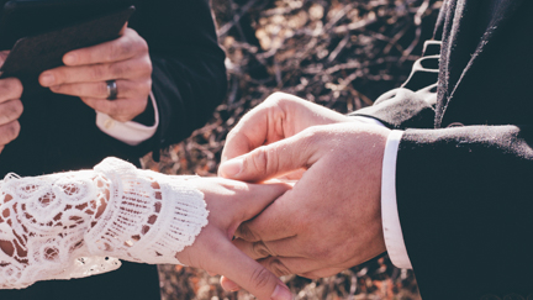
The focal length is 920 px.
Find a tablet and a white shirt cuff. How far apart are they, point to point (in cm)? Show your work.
Tablet: pixel (52, 16), depth: about 83.9 cm
White shirt cuff: pixel (392, 205), depth: about 67.0 cm
Difference in the image plane: about 32.1 cm
Depth difference = 83.9 - 67.0 = 16.9 cm
Distance = sqrt(difference in the image plane^2 + depth difference^2) = sqrt(32.1^2 + 16.9^2) = 36.3 cm
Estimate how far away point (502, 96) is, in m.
0.69
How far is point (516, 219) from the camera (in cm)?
63.1
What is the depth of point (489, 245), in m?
0.64
